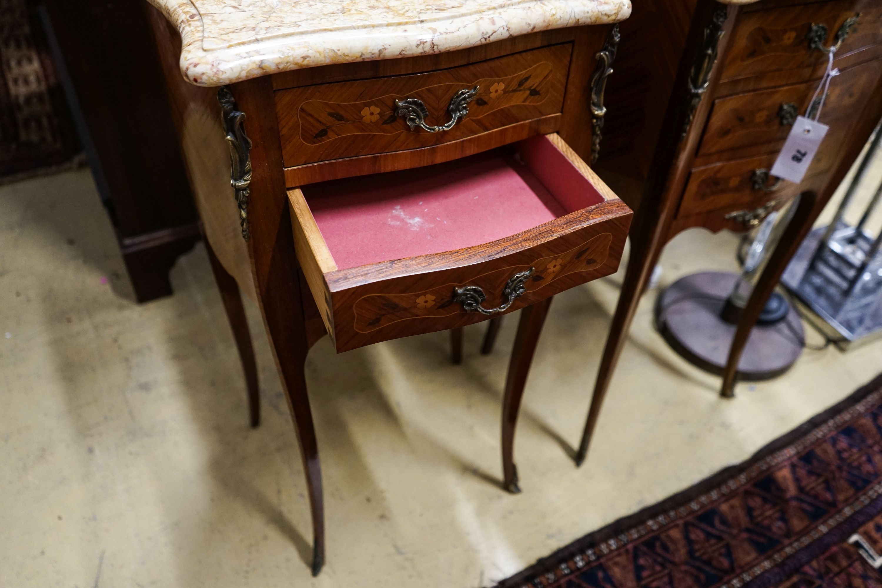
Q1. How much distance separates the camera from the string tie on tag located at (824,85)? Reply in plain English.
A1. The string tie on tag located at (824,85) is at a depth of 93.0cm.

Q2. i need the depth for the spot at pixel (685,36)
Reply in plain English.
A2. Along the camera's viewing axis, the spot at pixel (685,36) is 85.3cm out.

Q3. Say whether the paper auction tag located at (799,149) is located less than 50cm from the camera that shot this. Yes or no?
A3. No

Q4. How far off is the string tie on tag located at (824,85) from the spot at pixel (691,172)? Reply in plain English.
A4. A string stretched from the spot at pixel (691,172) to the string tie on tag located at (824,85) would measure 15.3cm.

Q5. between the spot at pixel (95,44) and the spot at pixel (691,172) which is further from camera
Reply in plain English.
A5. Between the spot at pixel (95,44) and the spot at pixel (691,172), the object deeper in the scene is the spot at pixel (95,44).

Q6. From this vantage point, how far off is the spot at pixel (645,115)? Reply in plain English.
A6. The distance between the camera and the spot at pixel (645,115) comes out to 93.3cm.

Q7. how far away is the spot at pixel (645,115) from the paper auction tag located at (799,149)
Reply in plain English.
A7. Between the paper auction tag located at (799,149) and the spot at pixel (645,115), the distance is 16.9cm.

